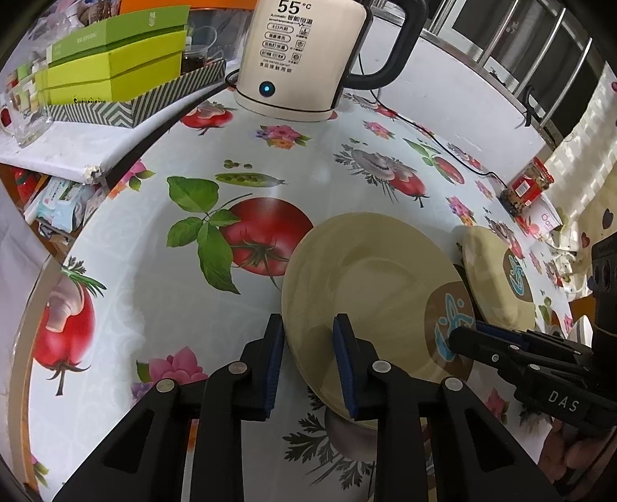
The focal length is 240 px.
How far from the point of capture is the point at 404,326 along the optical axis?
145 millimetres

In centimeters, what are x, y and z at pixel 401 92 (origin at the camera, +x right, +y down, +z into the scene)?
(22.7, -39.1, 46.7)

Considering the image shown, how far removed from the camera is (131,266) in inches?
4.83

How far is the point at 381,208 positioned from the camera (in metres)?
0.217

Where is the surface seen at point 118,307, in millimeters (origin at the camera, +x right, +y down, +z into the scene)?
(-113, 32, 107)

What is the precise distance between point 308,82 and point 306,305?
250 millimetres

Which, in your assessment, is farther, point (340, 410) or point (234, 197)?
point (234, 197)

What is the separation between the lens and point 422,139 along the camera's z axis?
0.383 metres

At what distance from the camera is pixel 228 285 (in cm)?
13.7

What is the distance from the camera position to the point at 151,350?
10.3cm

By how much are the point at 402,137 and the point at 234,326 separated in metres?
0.382

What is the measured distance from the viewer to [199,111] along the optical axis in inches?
9.18

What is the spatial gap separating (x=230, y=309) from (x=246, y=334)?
0.017 metres

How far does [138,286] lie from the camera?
0.118 meters

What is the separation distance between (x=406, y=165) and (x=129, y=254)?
318 millimetres

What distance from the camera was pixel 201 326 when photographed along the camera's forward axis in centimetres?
11.9

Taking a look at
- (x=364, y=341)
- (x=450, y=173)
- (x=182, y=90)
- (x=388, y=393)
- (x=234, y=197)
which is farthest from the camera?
(x=450, y=173)

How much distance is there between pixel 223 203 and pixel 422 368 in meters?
0.180

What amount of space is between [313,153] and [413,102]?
1.466 ft

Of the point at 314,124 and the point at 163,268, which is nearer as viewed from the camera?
the point at 163,268

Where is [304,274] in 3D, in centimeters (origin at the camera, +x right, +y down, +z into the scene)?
(-0.2, 1.3, 13.3)

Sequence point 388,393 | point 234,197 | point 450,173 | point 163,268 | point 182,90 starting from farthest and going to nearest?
1. point 450,173
2. point 182,90
3. point 234,197
4. point 163,268
5. point 388,393

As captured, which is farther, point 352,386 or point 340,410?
point 340,410
